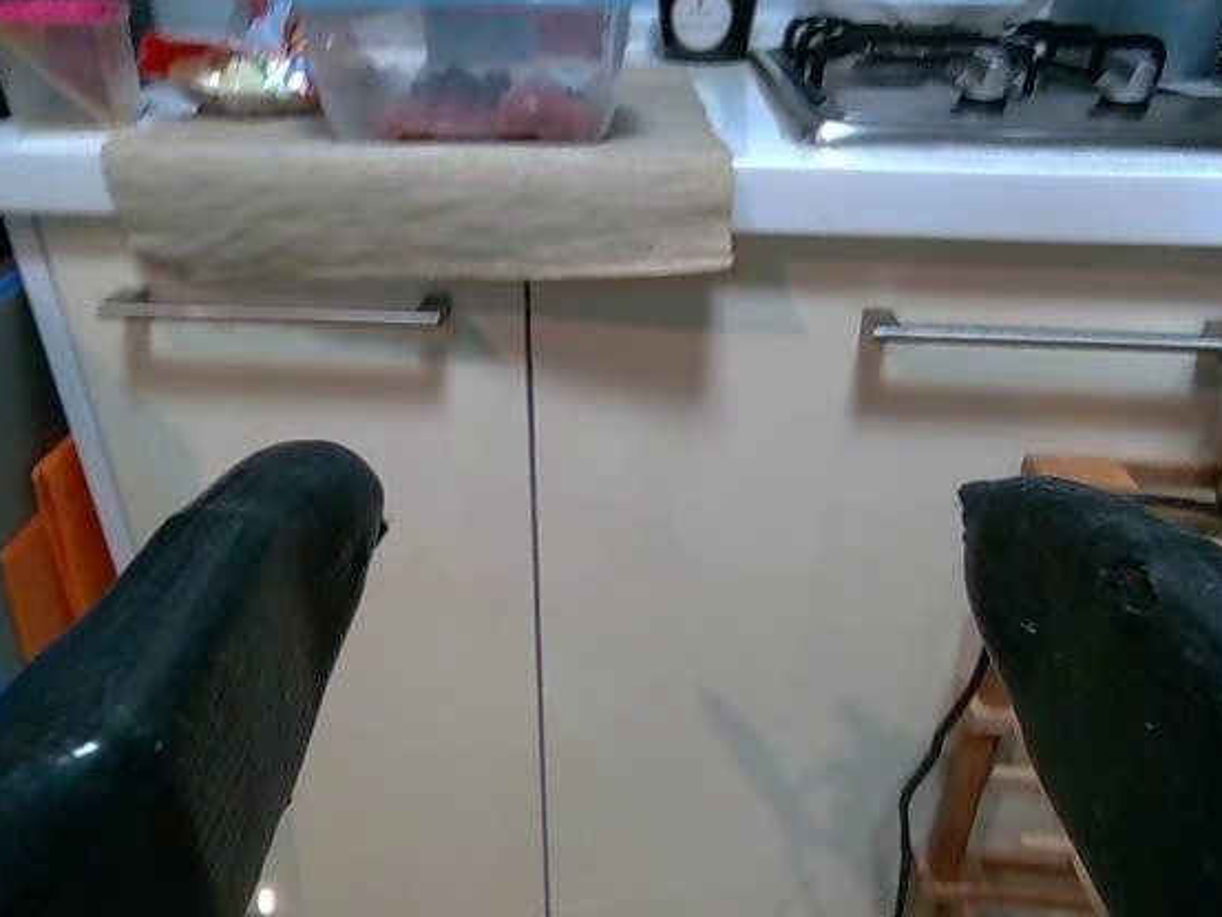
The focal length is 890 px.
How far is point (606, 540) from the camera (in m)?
0.579
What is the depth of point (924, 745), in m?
0.634
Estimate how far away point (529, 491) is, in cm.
56.7
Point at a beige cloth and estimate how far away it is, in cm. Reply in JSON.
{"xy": [226, 202], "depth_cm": 47.3}
